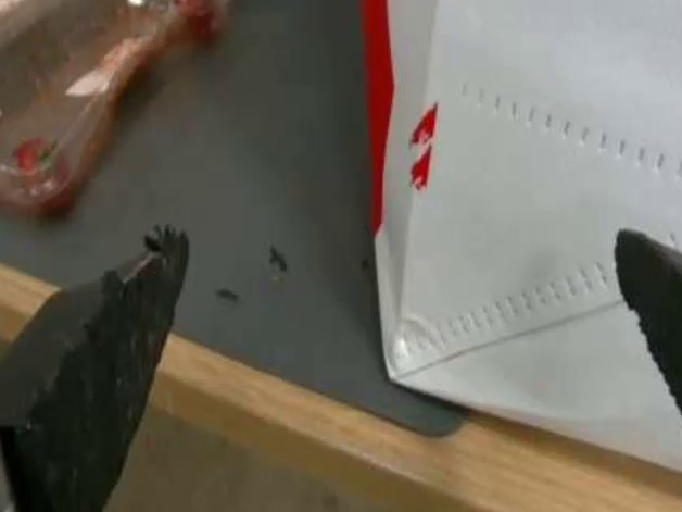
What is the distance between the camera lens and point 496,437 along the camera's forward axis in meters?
0.199

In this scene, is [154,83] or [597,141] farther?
[154,83]

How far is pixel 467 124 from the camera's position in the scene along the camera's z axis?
0.158 meters

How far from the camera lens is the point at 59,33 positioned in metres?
0.339

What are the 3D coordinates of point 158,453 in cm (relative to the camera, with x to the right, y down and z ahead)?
(-35.0, 28.4, 103.0)

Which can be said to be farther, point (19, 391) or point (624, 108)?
point (624, 108)

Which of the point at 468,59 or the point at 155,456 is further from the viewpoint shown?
the point at 155,456

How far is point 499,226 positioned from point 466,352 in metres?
0.043

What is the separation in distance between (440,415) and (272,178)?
0.452ft

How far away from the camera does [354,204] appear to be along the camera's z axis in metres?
0.276

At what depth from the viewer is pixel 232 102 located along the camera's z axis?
0.328 meters

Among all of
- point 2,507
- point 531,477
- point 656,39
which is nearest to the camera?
point 2,507

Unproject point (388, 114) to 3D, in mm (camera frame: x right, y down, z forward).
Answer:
(17, -38, 187)

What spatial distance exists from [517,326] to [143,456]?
3.272 ft

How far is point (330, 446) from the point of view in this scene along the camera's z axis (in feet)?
0.660

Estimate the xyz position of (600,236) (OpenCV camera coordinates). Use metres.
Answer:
(0.076, -0.004, 0.152)

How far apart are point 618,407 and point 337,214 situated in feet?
0.484

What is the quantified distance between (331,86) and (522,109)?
20.9 centimetres

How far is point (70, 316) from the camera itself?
9.4 cm

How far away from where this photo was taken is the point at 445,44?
0.152 metres

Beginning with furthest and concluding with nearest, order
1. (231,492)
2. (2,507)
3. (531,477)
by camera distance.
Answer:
(231,492)
(531,477)
(2,507)

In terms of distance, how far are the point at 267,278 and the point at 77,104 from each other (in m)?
0.146

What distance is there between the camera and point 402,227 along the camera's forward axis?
189mm
